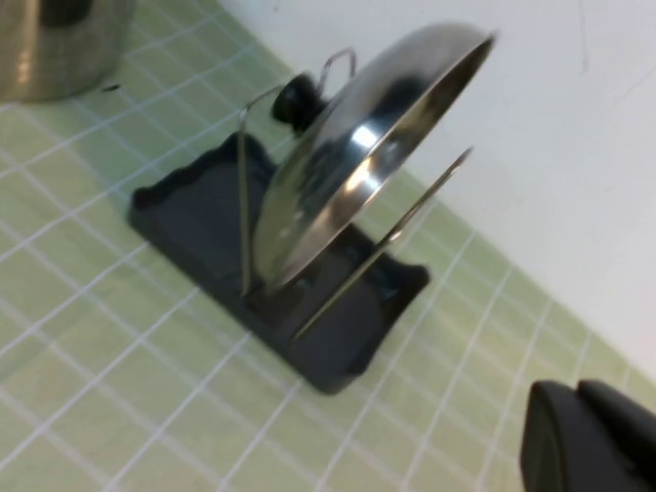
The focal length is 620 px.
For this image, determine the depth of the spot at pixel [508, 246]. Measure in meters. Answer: Roughly 0.606 meters.
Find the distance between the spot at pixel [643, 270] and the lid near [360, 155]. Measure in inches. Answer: They're about 14.5 inches apart.
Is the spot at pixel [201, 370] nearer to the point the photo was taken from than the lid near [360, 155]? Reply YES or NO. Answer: NO.
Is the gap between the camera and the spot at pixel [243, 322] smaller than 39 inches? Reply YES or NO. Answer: YES.
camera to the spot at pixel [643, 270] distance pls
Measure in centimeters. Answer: The spot at pixel [643, 270] sits about 54.9 centimeters away.
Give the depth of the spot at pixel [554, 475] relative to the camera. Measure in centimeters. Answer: It's 9.8 centimeters away.
